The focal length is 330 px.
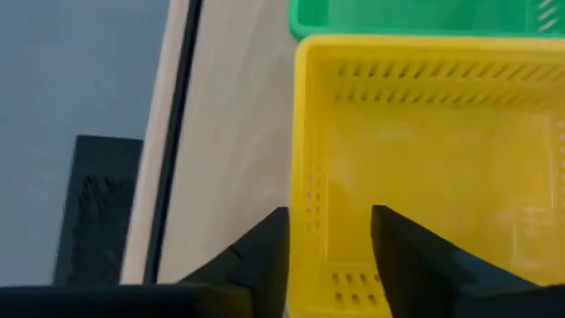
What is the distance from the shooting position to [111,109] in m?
1.223

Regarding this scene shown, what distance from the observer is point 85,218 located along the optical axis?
54.1 centimetres

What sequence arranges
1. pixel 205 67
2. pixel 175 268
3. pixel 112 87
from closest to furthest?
pixel 175 268 < pixel 205 67 < pixel 112 87

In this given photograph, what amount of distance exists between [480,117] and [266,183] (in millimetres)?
126

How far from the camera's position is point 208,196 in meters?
0.202

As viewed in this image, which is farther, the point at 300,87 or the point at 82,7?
the point at 82,7

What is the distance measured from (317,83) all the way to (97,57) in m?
1.367

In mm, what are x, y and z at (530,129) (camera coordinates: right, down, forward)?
(132, -16, 165)

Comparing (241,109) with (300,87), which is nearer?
(300,87)

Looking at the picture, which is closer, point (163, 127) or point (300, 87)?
point (300, 87)

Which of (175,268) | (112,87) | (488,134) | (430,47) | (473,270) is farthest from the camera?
(112,87)

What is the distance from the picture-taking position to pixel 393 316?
86 millimetres

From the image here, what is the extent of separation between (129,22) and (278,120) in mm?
1307

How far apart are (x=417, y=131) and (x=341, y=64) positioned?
0.234 ft

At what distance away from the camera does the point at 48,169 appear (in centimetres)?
121.9

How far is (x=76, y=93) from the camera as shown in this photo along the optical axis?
124.9cm

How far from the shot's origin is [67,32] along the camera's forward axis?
1289 mm

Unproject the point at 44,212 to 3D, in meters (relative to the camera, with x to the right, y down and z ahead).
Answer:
(-0.848, 0.191, 1.196)

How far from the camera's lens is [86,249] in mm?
534

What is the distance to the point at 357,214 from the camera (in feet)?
0.581

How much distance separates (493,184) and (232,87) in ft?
0.531

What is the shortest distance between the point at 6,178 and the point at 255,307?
5.058ft

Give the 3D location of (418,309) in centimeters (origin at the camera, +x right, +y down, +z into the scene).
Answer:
(3.1, 3.4, 7.1)
